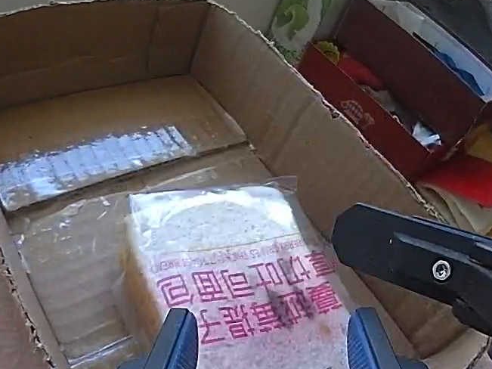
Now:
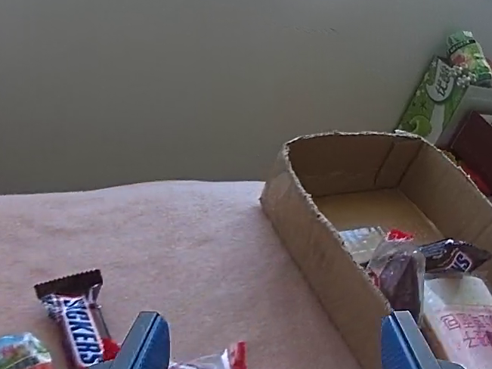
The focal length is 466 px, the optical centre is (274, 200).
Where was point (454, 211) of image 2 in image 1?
[255, 95]
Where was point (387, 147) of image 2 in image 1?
[149, 15]
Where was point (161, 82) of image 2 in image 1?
out of view
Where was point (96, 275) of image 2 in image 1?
out of view
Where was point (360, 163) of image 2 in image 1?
[111, 43]
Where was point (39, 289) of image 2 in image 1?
out of view
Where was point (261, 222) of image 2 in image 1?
out of view
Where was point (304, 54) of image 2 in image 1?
out of view
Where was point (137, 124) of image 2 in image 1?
out of view
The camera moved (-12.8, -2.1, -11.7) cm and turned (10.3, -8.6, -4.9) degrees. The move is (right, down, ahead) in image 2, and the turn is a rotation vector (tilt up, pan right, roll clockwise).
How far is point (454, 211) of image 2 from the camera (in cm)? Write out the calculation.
In image 1: (255, 95)
Lens distortion: too large to triangulate
Depth ~ 40.0 cm
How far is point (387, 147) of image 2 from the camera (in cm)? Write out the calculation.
In image 1: (149, 15)
Lens distortion: too large to triangulate
Depth ~ 40.9 cm
